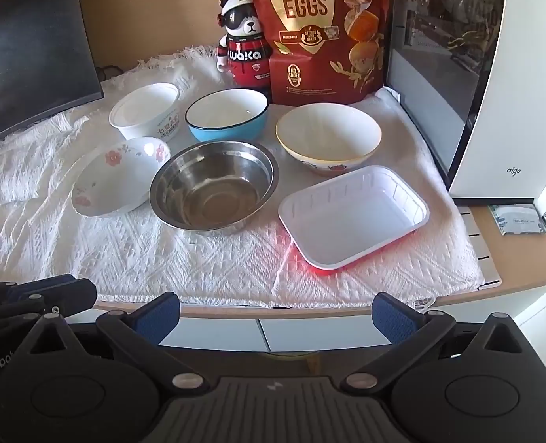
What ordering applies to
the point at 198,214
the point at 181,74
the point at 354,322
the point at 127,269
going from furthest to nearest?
1. the point at 181,74
2. the point at 198,214
3. the point at 127,269
4. the point at 354,322

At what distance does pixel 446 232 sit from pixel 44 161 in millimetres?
770

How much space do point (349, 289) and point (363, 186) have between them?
15.5cm

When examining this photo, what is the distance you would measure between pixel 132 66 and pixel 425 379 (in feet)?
2.66

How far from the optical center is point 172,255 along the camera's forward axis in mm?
367

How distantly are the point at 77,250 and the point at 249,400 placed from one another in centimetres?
44.7

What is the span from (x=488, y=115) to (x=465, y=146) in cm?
5.3

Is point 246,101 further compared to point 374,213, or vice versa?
point 246,101

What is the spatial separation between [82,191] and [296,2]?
1.606ft

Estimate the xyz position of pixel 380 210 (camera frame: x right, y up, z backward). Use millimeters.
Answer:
(145, 15, -382)

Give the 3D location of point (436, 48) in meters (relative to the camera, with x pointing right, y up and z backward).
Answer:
(0.251, 0.267, -0.345)

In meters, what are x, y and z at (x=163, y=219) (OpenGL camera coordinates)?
(-0.130, 0.003, -0.335)

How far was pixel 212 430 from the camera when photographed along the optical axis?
0.04 m

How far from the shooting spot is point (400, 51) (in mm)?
476

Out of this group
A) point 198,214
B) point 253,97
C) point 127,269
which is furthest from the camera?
point 253,97

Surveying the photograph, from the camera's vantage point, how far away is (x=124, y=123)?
52.4cm

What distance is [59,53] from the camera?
0.45m

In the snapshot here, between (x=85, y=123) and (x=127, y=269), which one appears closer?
(x=127, y=269)

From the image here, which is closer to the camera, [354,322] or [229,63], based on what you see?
[354,322]

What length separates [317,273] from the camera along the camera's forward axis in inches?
12.87

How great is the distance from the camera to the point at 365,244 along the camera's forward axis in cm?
35.0

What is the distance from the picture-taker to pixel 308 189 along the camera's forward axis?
0.37 m

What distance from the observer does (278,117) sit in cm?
55.1
